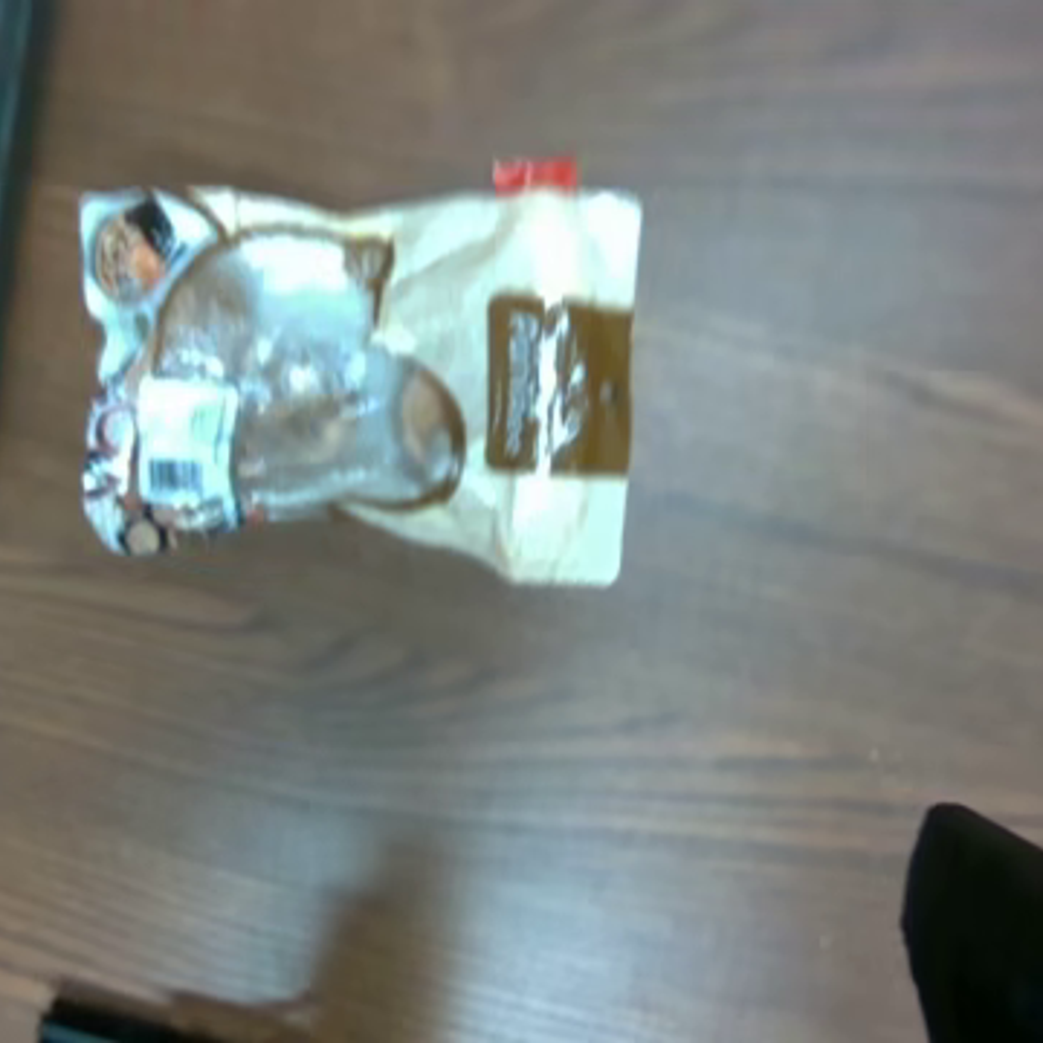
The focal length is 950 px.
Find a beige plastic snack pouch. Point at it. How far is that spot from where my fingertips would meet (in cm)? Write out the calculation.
Where the fingertips would meet: pixel (397, 857), depth: about 9.5 cm
Beige plastic snack pouch: pixel (366, 360), depth: about 37.8 cm
Ahead = object depth - fingertip depth = 37.8 - 9.5 = 28.3 cm
Right of the fingertips: about -1.5 cm
Down from the fingertips: about -9.9 cm
Total distance = sqrt(ahead^2 + right^2 + down^2) = sqrt(28.3^2 + (-1.5)^2 + (-9.9)^2) = 30.0 cm
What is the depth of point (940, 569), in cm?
38.6
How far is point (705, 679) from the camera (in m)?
0.399
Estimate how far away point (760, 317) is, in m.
0.383
